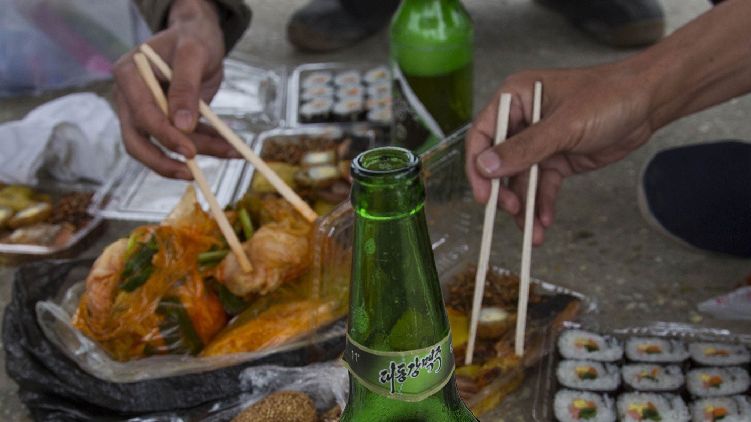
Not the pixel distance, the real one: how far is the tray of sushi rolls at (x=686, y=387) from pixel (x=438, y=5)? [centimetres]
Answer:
Roughly 36.7 centimetres in a straight line.
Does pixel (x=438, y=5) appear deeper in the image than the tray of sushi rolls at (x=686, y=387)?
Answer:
Yes.
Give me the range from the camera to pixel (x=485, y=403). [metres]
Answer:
Roughly 0.777 metres from the viewpoint.
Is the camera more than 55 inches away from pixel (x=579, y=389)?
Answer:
No.
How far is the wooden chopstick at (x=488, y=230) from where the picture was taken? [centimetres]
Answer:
It's roughly 74.1 centimetres from the lens.
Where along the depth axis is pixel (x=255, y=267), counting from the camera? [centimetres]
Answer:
Pixel (x=255, y=267) sits about 78.6 centimetres away.
